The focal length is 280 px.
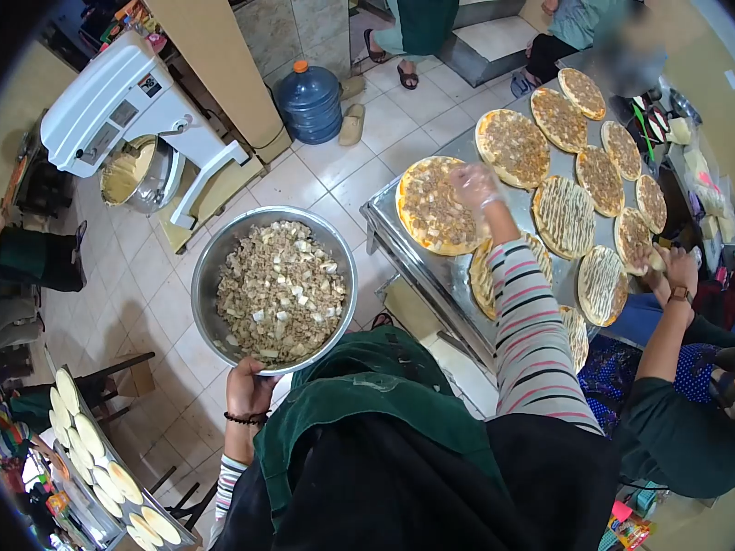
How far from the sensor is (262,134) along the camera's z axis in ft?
3.230

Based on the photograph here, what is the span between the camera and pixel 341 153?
1.285 metres

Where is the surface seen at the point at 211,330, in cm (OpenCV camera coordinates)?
(-24.7, 8.2, 39.0)

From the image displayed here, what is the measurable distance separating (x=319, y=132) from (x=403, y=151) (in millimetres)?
422

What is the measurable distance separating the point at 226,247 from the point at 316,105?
0.885m

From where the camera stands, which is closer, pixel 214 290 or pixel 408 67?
pixel 214 290

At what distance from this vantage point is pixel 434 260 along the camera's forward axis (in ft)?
2.232

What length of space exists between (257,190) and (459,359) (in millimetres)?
1265

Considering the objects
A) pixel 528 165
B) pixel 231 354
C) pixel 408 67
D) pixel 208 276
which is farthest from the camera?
pixel 408 67

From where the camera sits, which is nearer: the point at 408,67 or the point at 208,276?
the point at 208,276

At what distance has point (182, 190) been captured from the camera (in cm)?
115.2

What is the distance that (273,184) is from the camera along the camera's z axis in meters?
1.282

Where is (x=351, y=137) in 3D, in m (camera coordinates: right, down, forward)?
(-0.087, -0.665, 1.251)

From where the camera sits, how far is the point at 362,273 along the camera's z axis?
4.199 ft

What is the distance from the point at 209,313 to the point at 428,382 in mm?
378

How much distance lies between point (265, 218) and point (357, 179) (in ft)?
2.954

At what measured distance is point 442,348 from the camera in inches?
49.03

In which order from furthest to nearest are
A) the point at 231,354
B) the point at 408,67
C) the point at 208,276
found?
the point at 408,67 > the point at 208,276 > the point at 231,354

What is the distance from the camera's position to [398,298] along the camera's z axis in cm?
126.6

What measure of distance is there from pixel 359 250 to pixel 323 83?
75.6 cm

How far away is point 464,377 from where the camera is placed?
49.34 inches

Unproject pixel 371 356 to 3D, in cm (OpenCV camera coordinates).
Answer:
(0.6, 14.4, 49.0)
